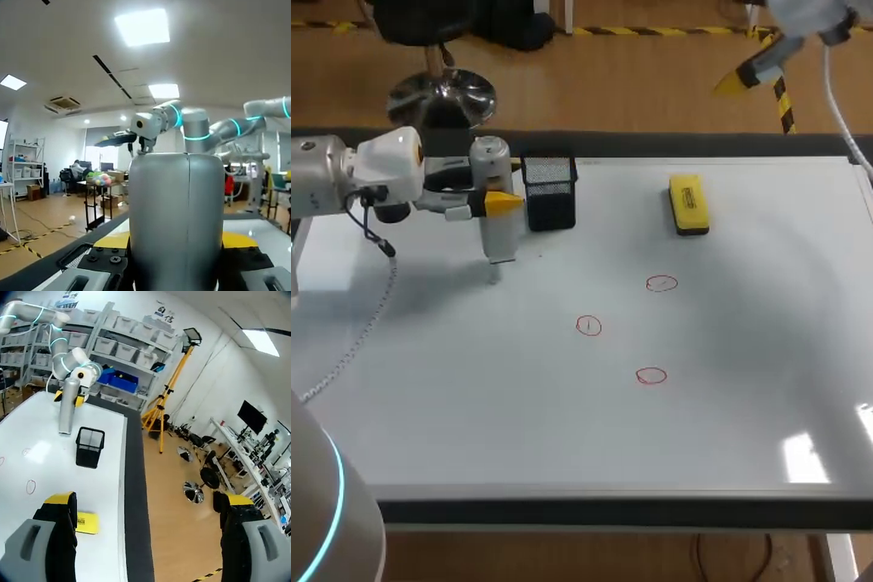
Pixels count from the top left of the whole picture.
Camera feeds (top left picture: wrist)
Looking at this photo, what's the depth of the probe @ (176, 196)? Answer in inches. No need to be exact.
About 3 in.
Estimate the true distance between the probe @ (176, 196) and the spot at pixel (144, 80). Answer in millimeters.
About 3148 mm.
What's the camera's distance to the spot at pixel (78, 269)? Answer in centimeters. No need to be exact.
About 5 cm.
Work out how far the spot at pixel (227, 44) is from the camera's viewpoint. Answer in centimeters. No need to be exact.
About 163 cm.
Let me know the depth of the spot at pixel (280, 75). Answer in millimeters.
About 1812 mm.
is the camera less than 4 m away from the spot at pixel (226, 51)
Yes.
